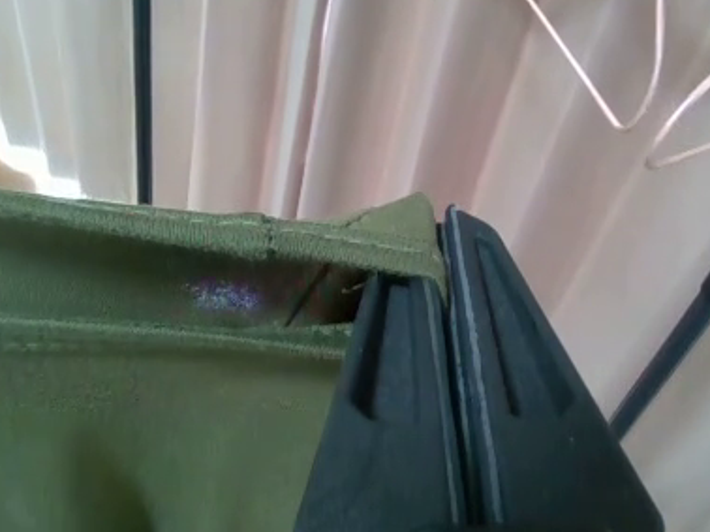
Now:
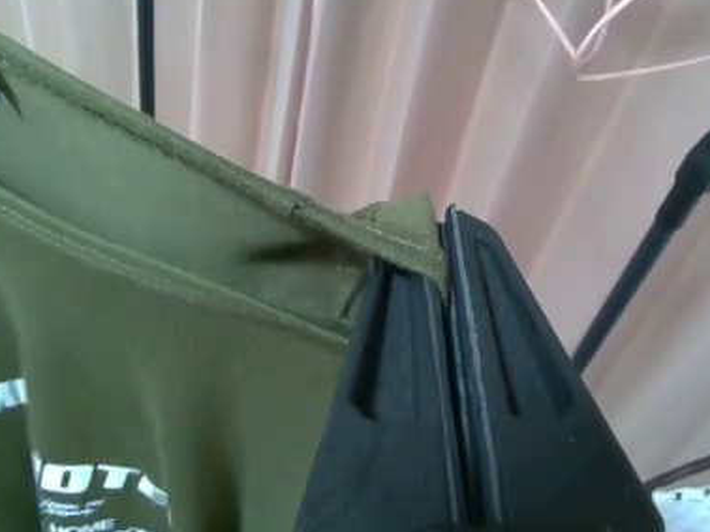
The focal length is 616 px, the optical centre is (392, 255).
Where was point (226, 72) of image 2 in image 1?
[227, 108]
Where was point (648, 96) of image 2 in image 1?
[680, 144]
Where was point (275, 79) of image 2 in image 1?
[278, 116]
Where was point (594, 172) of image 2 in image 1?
[619, 222]
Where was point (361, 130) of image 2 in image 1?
[368, 172]
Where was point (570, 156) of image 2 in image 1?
[592, 205]
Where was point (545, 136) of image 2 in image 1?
[566, 183]
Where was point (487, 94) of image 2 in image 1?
[504, 138]
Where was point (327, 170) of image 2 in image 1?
[332, 211]
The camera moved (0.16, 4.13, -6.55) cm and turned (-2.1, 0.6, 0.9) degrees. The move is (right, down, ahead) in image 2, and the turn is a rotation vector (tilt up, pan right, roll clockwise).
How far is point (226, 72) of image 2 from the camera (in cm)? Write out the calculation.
In image 1: (227, 108)
Lens distortion: small
Corrected for the turn = (227, 108) rotated by (2.1, -0.6, -0.9) degrees = (216, 86)
Disparity in y = 86 − 72 = 14 px
Pixels from centre = 86 − 255 = -169 px
Depth = (focal length × move down − pixels from centre × move ahead) / disparity = (616 × 4.13 − (-169) × (-6.55)) / 14 = (2544.08 − 1106.95) / 14 = 1437.13 / 14 = 102.7 cm
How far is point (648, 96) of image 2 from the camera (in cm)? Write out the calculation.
In image 1: (680, 144)
Lens distortion: small
Corrected for the turn = (680, 144) rotated by (2.1, -0.6, -0.9) degrees = (672, 117)
Disparity in x = 672 − 648 = 24 px
Pixels from centre = 672 − 392 = 280 px
Depth = (focal length × move right − pixels from centre × move ahead) / disparity = (616 × 0.16 − 280 × (-6.55)) / 24 = (98.56 − (-1834)) / 24 = 1932.56 / 24 = 80.5 cm
